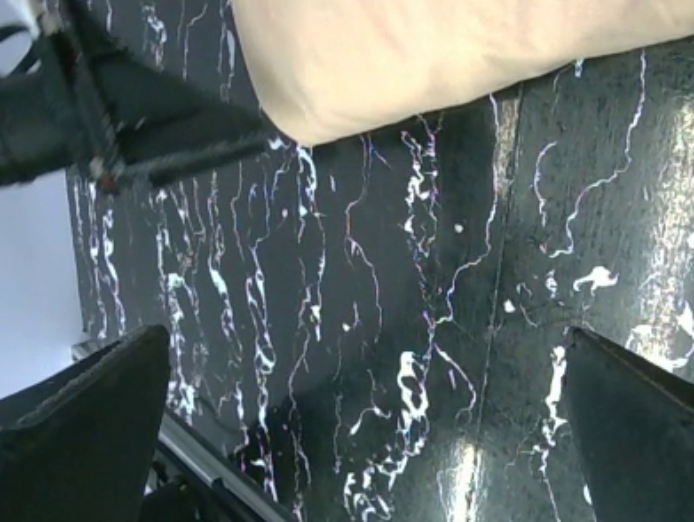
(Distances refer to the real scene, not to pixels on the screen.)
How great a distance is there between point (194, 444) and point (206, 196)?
0.268 m

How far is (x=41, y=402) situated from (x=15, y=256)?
0.784m

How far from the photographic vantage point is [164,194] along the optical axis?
0.614m

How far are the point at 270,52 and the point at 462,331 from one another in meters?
0.185

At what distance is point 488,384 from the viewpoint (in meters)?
0.377

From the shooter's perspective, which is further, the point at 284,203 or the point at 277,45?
the point at 284,203

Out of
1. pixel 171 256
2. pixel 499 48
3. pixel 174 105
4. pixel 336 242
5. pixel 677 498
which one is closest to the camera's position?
pixel 677 498

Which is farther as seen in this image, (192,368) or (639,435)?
(192,368)

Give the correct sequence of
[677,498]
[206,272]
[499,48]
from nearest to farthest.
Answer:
[677,498] → [499,48] → [206,272]

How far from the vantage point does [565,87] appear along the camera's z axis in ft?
0.993

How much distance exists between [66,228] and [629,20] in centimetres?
73.6

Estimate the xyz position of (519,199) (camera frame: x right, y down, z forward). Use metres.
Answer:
(0.083, -0.030, 0.334)

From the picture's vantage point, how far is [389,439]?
0.453 meters

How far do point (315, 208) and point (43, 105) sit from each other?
0.566ft

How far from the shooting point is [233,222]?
0.538 m

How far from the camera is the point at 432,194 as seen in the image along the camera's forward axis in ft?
1.234

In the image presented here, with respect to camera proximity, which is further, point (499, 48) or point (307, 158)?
point (307, 158)

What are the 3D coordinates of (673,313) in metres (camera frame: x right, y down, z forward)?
(0.138, 0.022, 0.288)

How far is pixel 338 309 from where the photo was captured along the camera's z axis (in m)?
0.462

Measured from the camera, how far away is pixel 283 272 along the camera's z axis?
1.647 ft

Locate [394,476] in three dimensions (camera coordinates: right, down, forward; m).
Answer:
(0.032, 0.142, 0.457)

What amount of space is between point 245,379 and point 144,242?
182 mm

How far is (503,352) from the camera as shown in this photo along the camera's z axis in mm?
364
